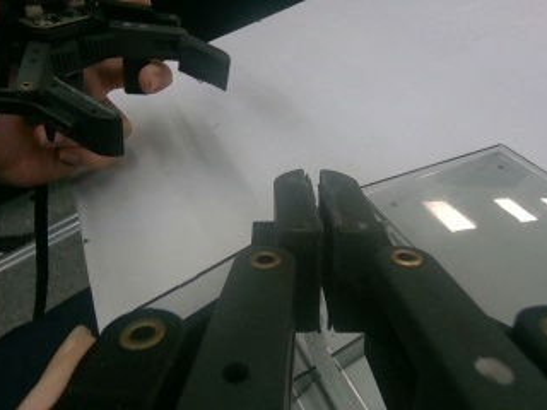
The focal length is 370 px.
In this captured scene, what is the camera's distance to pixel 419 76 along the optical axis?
1.029ft

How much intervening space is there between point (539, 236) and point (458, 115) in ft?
0.369

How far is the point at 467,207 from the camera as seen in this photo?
0.224 m

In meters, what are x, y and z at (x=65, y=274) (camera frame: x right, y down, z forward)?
(-0.639, 0.213, 1.160)

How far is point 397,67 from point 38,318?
400 millimetres

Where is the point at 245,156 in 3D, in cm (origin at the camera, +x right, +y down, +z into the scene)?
(-2.2, -3.8, 29.4)

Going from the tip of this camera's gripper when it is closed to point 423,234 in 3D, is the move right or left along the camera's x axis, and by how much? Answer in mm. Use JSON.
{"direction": "right", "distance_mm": 77}

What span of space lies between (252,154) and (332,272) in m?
0.221

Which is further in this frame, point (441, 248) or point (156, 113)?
point (156, 113)

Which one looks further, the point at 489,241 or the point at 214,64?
the point at 214,64

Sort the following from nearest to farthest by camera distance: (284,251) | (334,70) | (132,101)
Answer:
1. (284,251)
2. (334,70)
3. (132,101)

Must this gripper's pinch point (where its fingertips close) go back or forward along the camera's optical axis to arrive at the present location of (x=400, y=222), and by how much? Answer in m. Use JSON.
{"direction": "forward", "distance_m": 0.114}

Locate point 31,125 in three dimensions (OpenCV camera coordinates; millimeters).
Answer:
(-166, -55, 258)

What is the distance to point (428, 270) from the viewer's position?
6.8 cm

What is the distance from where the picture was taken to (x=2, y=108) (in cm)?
17.8

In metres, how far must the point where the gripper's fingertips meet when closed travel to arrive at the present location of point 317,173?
0.159

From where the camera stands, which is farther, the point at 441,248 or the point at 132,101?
the point at 132,101

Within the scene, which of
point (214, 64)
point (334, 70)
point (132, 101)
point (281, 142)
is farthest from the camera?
point (132, 101)

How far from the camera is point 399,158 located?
0.260 m

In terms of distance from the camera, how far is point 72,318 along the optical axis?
0.333 meters

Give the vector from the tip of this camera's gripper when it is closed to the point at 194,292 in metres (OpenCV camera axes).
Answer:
(-0.060, 0.047, 0.113)

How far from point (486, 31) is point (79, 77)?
343mm

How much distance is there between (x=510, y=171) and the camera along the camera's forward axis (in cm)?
23.3

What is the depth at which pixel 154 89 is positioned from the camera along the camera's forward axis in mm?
272

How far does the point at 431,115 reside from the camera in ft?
0.919

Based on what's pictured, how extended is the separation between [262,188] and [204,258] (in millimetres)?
65

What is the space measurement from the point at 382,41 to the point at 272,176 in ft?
0.636
